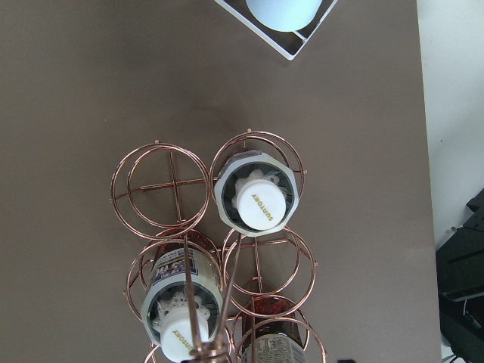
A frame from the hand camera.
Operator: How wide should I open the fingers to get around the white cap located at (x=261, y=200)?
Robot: 3.3 centimeters
